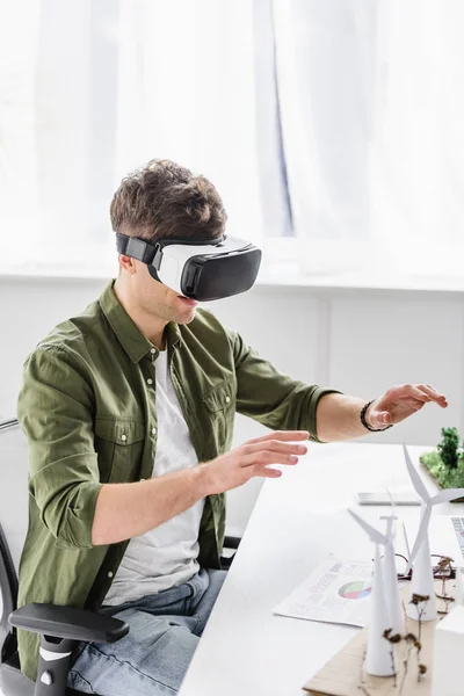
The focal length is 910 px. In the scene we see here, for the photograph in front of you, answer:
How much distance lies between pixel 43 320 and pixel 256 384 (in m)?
1.29

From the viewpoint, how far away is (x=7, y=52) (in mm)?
3141

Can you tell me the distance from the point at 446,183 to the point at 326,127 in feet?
1.43

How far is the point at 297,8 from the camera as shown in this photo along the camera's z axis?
2.98 meters

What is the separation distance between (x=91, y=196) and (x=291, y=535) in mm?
1694

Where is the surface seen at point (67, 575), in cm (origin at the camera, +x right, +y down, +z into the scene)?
(-30, 42, 168)

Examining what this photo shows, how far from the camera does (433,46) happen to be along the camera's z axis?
2.95m

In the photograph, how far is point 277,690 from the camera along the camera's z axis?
1213 millimetres

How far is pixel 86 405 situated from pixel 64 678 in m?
0.48

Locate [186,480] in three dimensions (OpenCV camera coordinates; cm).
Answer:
(-8, 22, 150)

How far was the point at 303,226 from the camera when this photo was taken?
121 inches

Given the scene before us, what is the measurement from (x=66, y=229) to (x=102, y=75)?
1.76ft

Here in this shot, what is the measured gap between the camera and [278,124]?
3043 mm

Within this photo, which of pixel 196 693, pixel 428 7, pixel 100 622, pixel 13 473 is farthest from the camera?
pixel 428 7

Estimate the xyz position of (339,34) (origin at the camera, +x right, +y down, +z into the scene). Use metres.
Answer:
(0.35, -1.02, 2.97)

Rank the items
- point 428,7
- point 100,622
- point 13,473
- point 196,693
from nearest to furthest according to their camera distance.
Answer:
point 196,693 → point 100,622 → point 13,473 → point 428,7

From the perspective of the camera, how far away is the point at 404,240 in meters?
3.06

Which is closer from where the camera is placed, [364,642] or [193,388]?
[364,642]

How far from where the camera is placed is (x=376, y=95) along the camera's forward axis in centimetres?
299

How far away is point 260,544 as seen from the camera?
1.84m

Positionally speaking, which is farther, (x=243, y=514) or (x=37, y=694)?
(x=243, y=514)

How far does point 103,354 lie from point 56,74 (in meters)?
1.66
